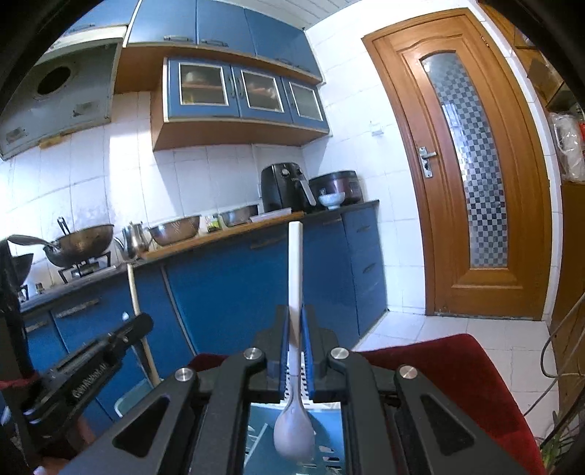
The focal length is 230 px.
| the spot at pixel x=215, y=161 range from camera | 117.9 centimetres. |
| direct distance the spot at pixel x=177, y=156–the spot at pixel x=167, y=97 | 37.8 centimetres. |
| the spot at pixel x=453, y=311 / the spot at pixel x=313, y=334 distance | 149.7 centimetres. |
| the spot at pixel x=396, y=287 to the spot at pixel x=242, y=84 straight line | 157.9 centimetres. |
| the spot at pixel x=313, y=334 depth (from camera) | 9.9 centimetres. |
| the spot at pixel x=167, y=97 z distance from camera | 68.2 centimetres. |
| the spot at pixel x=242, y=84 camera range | 92.3 centimetres. |
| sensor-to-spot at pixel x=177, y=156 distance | 102.0 centimetres. |
